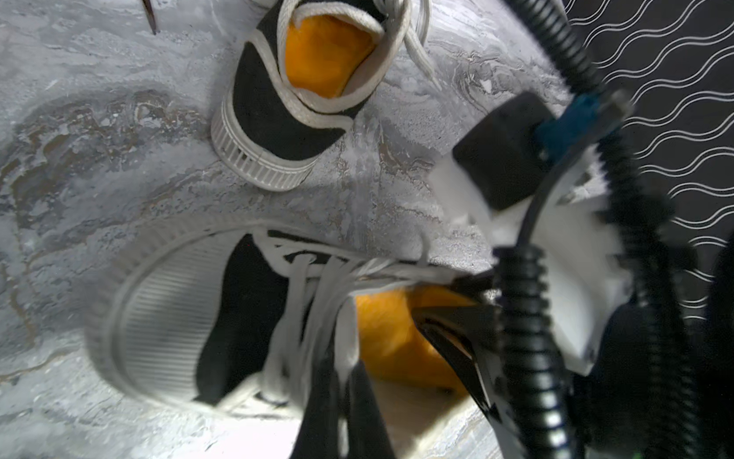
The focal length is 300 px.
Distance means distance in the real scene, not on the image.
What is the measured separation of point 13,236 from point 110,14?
13.8cm

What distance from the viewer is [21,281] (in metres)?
0.138

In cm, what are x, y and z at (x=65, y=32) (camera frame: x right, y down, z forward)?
(-18.2, -11.1, 15.7)

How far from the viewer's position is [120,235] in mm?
161

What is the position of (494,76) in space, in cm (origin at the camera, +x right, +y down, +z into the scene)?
(16.2, -18.4, 38.1)

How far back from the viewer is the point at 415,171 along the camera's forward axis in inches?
11.36

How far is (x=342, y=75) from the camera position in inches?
8.29

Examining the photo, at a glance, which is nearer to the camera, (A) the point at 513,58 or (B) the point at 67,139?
(B) the point at 67,139

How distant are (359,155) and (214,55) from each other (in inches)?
5.18

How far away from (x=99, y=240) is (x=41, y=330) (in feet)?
0.156

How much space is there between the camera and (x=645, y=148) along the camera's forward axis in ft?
1.714

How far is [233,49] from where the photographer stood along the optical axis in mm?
210

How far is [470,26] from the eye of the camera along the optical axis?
1.217 ft

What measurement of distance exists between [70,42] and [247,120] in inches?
4.75

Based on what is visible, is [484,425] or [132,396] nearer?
[132,396]

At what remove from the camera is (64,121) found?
0.501 ft

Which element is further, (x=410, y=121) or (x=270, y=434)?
(x=410, y=121)
